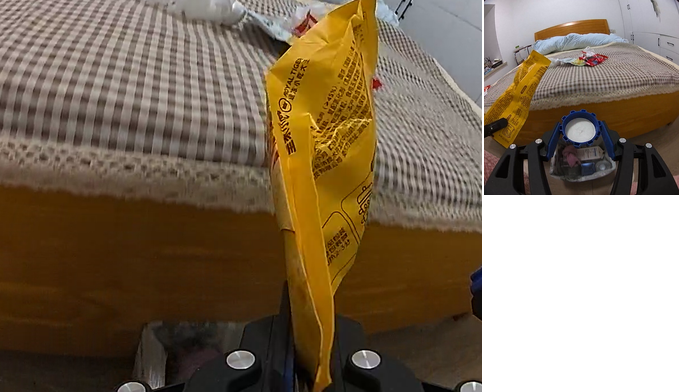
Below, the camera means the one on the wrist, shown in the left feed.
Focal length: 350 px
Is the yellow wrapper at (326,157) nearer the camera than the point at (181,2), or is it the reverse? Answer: The yellow wrapper at (326,157), by the look of it.
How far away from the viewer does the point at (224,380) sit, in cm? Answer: 6.6 centimeters.
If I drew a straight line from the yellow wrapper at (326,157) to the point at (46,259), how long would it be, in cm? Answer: About 28.5 centimeters.
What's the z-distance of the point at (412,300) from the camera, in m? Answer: I'd say 0.540 meters.
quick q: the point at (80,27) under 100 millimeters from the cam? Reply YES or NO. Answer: NO.
